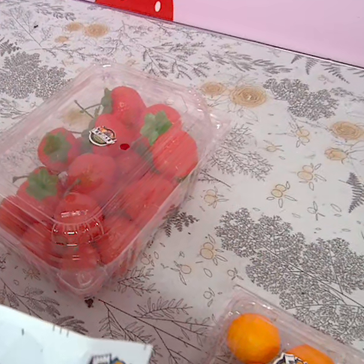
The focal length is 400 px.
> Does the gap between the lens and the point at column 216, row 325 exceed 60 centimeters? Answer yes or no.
No
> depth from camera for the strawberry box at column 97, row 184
Around 32.4 centimeters.
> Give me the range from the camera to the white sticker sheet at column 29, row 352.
Around 10.1 centimeters.
